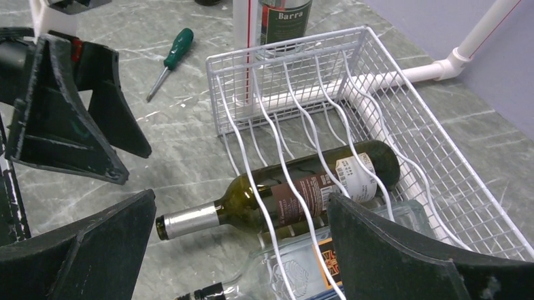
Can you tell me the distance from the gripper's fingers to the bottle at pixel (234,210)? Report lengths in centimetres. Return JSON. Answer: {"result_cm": 18.5}
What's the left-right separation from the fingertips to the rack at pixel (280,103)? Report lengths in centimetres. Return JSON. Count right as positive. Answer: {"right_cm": 4.9}
